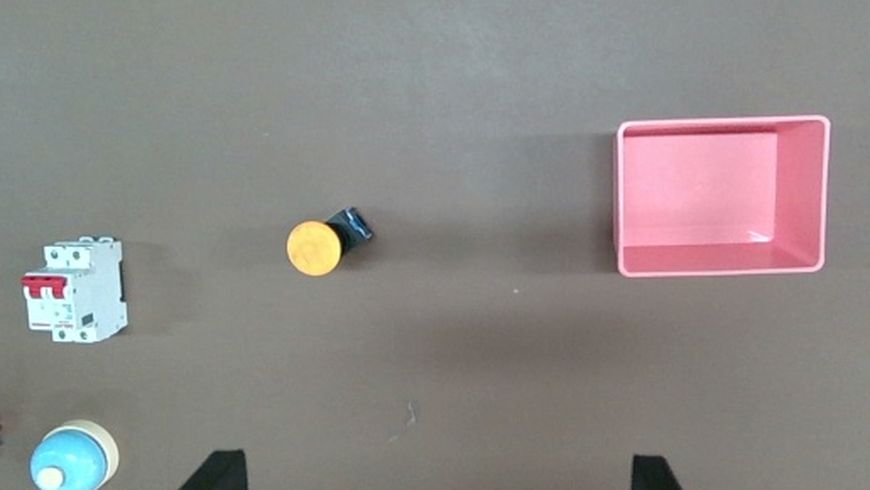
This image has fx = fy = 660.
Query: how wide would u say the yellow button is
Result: 3.7 centimeters
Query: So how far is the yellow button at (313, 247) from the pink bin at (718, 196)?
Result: 31.4 centimeters
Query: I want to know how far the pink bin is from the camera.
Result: 51.9 centimeters
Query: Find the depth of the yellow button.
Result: 45.6 centimeters
